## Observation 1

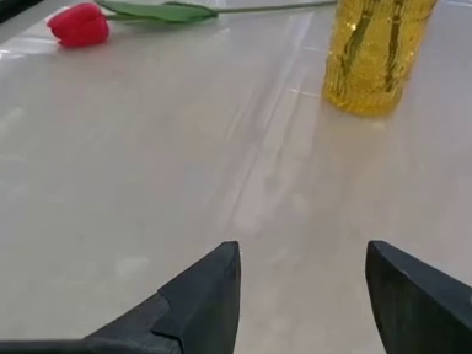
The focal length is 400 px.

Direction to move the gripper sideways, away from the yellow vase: left.
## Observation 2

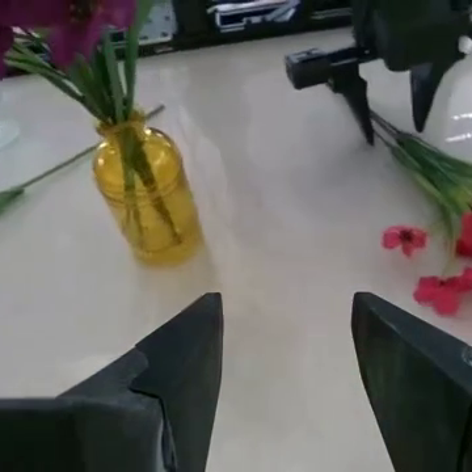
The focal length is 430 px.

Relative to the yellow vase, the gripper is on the right.
